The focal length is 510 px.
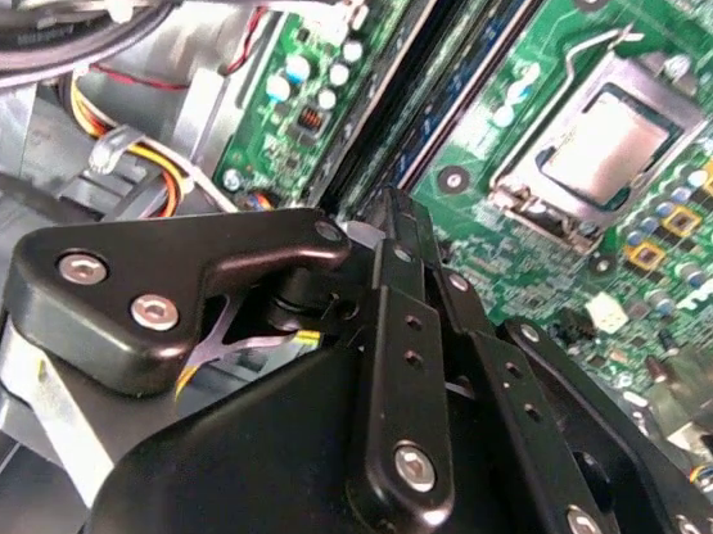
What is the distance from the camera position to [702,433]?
0.22 m

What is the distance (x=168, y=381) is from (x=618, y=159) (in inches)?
6.61

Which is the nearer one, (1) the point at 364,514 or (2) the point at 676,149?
(1) the point at 364,514

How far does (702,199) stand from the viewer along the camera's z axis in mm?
189

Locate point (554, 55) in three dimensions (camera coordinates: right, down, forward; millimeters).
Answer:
(65, -70, 165)

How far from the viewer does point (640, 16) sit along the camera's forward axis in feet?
0.52

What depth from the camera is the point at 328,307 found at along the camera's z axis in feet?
0.37

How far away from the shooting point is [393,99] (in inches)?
6.88

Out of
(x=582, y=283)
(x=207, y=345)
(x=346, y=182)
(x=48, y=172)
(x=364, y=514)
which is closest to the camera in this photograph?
(x=364, y=514)

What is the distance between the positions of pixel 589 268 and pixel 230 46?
16.7 cm

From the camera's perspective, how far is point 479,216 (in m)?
0.20

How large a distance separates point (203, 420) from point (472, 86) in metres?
0.14

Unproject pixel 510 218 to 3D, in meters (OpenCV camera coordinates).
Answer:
(0.061, -0.019, 0.201)

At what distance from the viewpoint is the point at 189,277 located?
85mm

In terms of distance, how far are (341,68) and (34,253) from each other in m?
0.12

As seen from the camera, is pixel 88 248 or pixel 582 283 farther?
pixel 582 283

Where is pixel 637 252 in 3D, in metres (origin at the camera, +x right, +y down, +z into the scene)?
(0.110, -0.006, 0.197)

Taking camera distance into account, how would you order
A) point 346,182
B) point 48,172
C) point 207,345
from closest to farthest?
point 207,345 < point 48,172 < point 346,182

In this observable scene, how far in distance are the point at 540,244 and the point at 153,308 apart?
6.63 inches

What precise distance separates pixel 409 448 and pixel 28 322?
0.185 ft

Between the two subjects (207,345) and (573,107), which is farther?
(573,107)

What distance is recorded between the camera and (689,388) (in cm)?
22.5

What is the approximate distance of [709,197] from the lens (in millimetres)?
188
